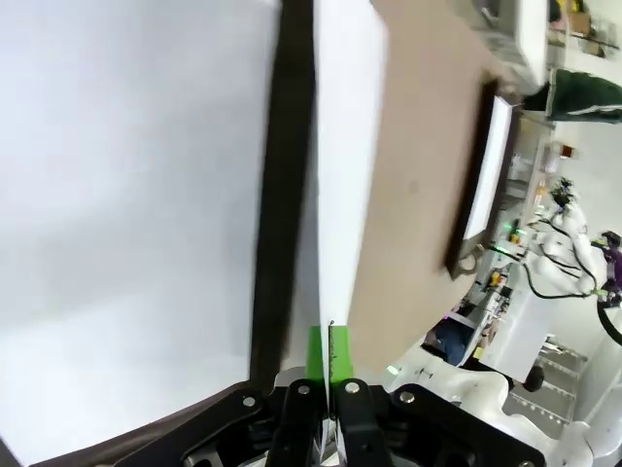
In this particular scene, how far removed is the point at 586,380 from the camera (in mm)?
3654

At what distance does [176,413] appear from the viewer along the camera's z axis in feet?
0.779

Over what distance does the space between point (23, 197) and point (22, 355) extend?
86 millimetres

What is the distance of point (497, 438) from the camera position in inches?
2.87

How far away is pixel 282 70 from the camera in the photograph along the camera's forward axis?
0.201 metres

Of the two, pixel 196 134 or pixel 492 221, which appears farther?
pixel 492 221

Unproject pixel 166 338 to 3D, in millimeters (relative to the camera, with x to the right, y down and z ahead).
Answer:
(-93, 66, 210)

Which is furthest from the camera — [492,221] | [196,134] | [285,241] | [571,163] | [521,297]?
[571,163]

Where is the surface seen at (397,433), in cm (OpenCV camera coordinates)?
(2.6, 5.9, 9.3)

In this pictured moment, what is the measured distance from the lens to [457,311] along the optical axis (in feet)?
8.124

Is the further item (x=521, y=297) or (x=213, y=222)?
(x=521, y=297)

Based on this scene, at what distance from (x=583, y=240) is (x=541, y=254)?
68.1 cm

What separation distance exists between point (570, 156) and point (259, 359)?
461.4cm

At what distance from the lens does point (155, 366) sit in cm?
21.0

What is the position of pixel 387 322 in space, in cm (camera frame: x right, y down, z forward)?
(11.7, 12.9, 50.8)

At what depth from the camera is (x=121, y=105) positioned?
0.144m

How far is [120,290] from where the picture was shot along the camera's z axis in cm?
17.5

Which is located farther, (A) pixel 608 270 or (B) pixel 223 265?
(A) pixel 608 270

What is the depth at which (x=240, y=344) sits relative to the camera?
266mm

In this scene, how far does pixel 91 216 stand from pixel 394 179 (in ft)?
0.993

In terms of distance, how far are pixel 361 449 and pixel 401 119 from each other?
1.083 ft

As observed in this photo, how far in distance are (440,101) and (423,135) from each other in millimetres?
59

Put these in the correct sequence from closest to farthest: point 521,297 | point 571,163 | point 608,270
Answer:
point 608,270 < point 521,297 < point 571,163
